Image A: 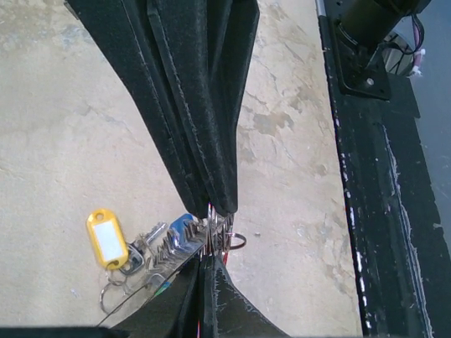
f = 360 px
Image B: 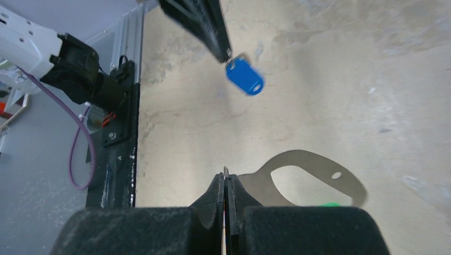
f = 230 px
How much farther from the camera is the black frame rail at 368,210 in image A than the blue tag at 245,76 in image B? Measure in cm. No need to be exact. 16 cm
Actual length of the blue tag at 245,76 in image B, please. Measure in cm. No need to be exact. 4 cm
